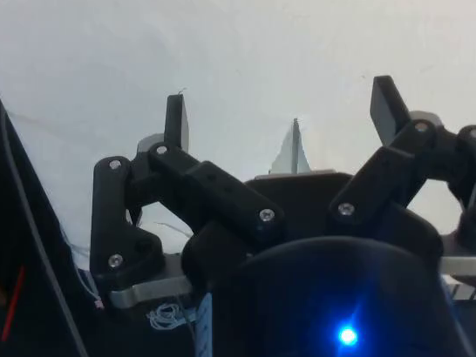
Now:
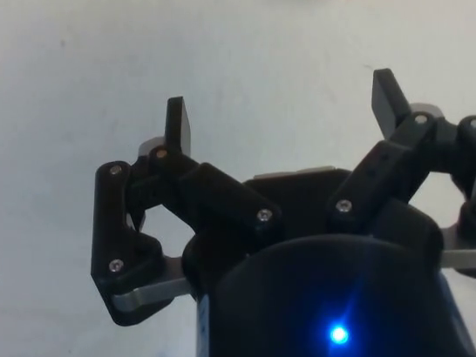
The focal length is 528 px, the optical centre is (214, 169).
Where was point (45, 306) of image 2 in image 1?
[118, 140]
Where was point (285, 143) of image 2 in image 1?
[370, 20]
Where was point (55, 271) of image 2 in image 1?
[137, 107]
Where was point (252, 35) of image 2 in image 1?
out of view
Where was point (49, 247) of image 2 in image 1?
[140, 83]
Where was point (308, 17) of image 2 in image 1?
out of view
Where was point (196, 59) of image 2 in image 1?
out of view
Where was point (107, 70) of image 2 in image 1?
out of view
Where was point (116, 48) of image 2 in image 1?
out of view
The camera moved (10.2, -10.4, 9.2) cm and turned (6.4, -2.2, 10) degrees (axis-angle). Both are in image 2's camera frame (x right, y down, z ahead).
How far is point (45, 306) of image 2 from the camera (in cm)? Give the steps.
Match in image 1: (118, 140)
Lens distortion: small
Without the rotation = (118, 140) rotated by (-6.4, 2.2, -10) degrees = (140, 214)
Shift in x = 140 - 45 = 95 px
Pixels from centre = 140 - 214 = -74 px
Depth = (focal length · move right - pixels from centre · move ahead) / shift = (528 · 10.2 - (-74) · 9.2) / 95 = (5385.6 - (-680.8)) / 95 = 6066.4 / 95 = 63.9 cm
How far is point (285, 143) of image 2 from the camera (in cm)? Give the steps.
Match in image 1: (370, 20)
Lens distortion: small
Without the rotation = (370, 20) rotated by (-6.4, 2.2, -10) degrees = (365, 55)
Shift in y = 55 - 143 = -88 px
Pixels from centre = 55 - 169 = -114 px
Depth = (focal length · move down - pixels from centre · move ahead) / shift = (528 · (-10.4) - (-114) · 9.2) / (-88) = (-5491.2 - (-1048.8)) / (-88) = -4442.4 / (-88) = 50.5 cm
